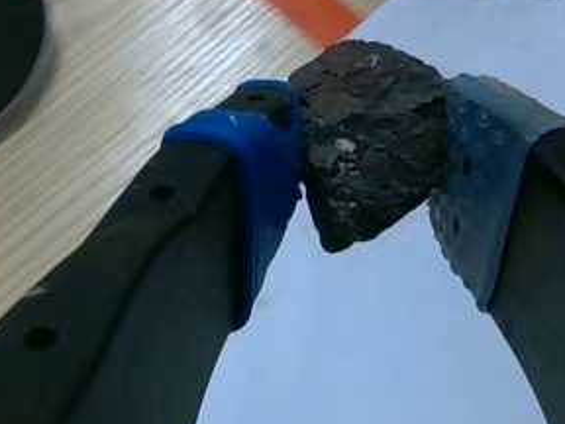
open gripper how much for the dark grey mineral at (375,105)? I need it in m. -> 0.026m
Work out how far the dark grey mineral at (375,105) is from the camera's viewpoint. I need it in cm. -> 13.6cm
